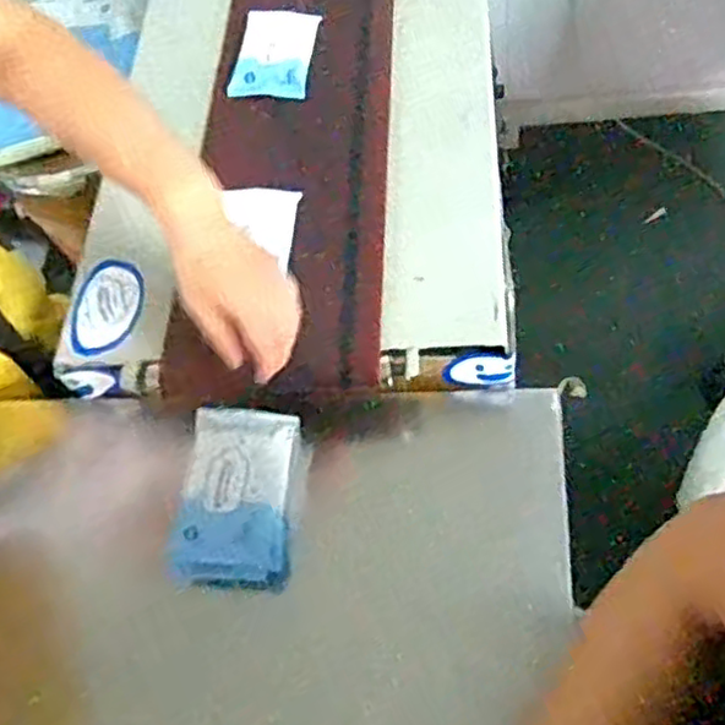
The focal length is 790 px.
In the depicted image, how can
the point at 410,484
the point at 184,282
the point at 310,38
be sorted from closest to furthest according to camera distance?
the point at 184,282 < the point at 410,484 < the point at 310,38

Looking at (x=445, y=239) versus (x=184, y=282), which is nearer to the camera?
(x=184, y=282)

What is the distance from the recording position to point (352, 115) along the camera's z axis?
0.903 m

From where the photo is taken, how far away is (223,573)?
2.454ft

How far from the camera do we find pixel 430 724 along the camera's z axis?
2.782 feet

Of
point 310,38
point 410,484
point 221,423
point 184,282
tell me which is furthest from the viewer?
point 310,38

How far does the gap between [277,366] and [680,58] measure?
1358 mm

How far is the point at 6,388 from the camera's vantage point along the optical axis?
2.900 feet

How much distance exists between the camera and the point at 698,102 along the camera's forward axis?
1.608 m

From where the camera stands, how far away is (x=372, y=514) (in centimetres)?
87.2

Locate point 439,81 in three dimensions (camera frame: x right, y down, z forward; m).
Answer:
(0.087, -0.319, 0.871)

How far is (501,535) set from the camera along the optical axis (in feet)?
2.731

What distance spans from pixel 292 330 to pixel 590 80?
145.9 cm

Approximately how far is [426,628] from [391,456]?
181 mm

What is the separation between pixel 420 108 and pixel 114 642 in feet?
2.333

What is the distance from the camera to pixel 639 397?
55.82 inches

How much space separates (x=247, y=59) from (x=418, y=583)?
24.57 inches

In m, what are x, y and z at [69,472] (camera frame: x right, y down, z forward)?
(-0.334, 0.123, 1.016)

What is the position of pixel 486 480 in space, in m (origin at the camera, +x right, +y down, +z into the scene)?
(0.132, 0.121, 0.830)

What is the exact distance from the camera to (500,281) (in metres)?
0.759

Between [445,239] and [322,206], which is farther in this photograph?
[322,206]

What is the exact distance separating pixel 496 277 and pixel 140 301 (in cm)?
34.6

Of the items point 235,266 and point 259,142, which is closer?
point 235,266
